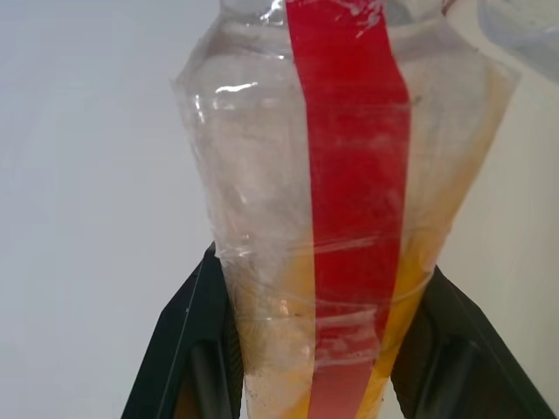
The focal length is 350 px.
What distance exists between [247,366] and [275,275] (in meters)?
0.02

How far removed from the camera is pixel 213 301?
65 mm

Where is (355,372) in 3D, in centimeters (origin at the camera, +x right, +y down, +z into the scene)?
(1.4, 3.1, 6.8)

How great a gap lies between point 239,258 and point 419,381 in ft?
0.13

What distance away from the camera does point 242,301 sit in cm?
6.8

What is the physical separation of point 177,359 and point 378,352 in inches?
1.46

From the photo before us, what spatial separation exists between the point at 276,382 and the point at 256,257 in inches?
1.12

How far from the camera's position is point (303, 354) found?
0.07 meters

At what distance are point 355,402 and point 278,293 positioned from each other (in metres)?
0.03

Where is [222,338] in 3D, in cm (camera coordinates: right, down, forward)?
(-1.0, 2.2, 6.1)

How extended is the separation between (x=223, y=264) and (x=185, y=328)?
0.01 metres

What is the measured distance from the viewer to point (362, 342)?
0.06 metres

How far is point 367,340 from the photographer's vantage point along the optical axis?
64mm

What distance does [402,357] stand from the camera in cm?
6.8

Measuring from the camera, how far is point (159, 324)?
6.3 cm

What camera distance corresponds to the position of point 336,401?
0.07 meters

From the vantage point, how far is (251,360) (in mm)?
72

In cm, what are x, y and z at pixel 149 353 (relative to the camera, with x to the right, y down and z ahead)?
(-2.3, 2.4, 6.0)
